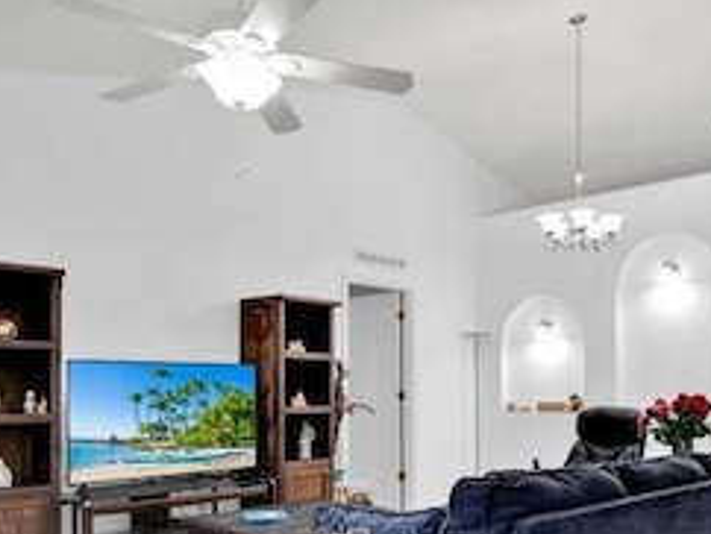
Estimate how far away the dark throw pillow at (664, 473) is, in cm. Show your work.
Edge pixels: (618, 480), (703, 468)
Real span ≈ 30.4 cm
Span in pixels = sqrt((703 - 618)^2 + (480 - 468)^2) = 86 px
Focal length ≈ 800 px
Distance = focal length * real span / span in pixels = 800 * 30.4 / 86 = 282.8 cm
